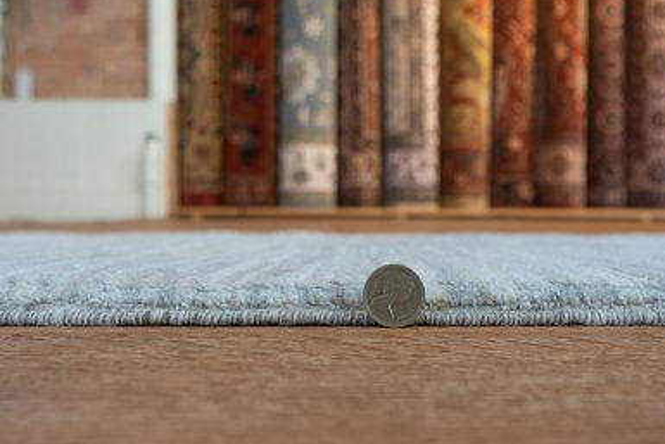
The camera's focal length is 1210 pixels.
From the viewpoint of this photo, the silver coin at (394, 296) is 46.9 cm away.
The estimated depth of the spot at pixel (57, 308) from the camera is 46.3 cm.
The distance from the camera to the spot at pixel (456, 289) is 48.6 cm.
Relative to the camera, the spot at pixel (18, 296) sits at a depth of 47.3 cm.
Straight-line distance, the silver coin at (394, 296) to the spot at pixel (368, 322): 1.5 cm.
